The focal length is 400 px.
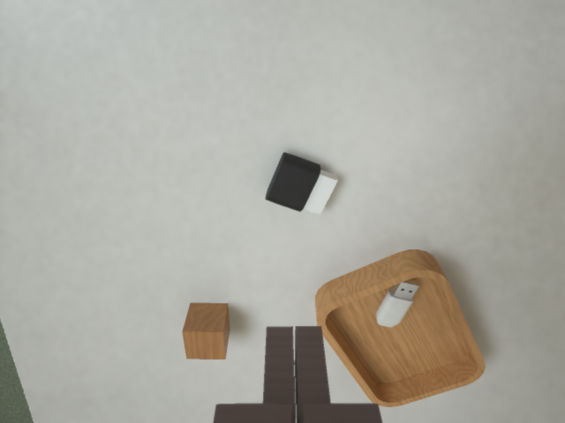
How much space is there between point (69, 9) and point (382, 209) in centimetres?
18.1

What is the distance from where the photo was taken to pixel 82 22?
179mm

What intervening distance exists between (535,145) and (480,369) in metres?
0.153

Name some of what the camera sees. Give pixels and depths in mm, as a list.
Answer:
- block (207, 331): 245 mm
- plug (300, 184): 209 mm
- tray (405, 346): 283 mm

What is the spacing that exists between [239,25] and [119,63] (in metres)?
0.059

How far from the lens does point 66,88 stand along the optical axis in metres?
0.195

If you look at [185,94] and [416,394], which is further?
[416,394]

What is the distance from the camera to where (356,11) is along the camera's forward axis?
0.580 ft

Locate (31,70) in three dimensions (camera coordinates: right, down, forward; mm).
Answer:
(-118, -66, 190)

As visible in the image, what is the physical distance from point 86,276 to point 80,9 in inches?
6.12

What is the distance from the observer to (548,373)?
0.991 feet

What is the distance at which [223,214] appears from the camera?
0.758 feet

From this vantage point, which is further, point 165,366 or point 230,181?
point 165,366

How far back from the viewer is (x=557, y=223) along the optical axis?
233 millimetres

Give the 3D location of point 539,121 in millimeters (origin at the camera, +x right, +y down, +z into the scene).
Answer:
(129, -45, 202)

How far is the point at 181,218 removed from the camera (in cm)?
23.2

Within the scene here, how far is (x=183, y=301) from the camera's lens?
0.266m
